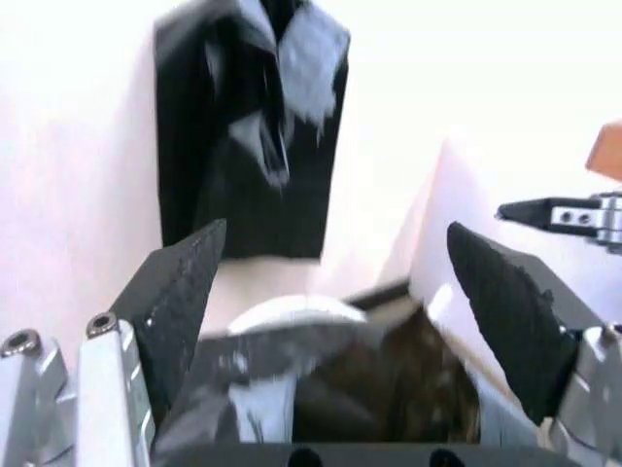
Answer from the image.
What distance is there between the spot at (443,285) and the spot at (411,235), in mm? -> 136 mm.
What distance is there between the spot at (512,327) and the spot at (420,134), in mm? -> 755 mm.
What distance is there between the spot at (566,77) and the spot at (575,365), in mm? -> 1097 mm.
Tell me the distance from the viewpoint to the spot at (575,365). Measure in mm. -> 76 mm.
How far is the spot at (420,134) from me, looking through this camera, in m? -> 0.788 m.
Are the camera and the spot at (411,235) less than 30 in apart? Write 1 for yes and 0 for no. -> 0
